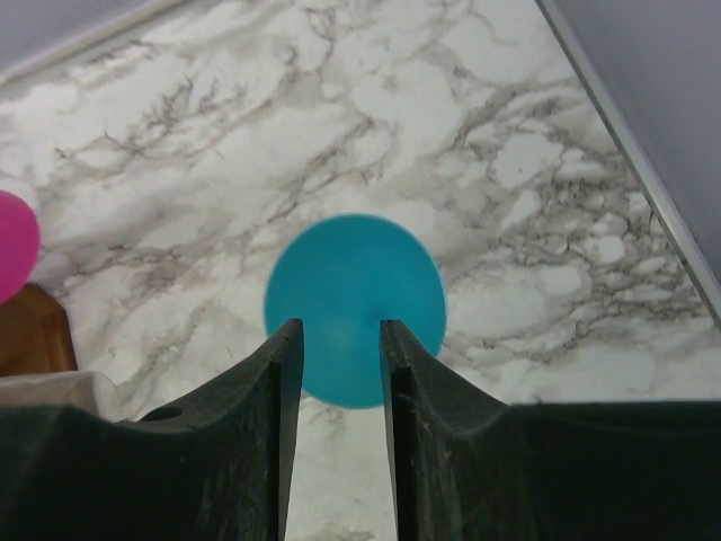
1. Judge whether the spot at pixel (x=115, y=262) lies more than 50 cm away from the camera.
no
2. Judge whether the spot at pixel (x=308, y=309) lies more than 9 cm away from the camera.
yes
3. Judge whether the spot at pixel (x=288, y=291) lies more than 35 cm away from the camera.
no
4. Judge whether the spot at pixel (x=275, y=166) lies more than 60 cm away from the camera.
no
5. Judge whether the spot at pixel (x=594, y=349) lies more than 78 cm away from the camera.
no
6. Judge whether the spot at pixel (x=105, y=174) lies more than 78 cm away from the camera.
no
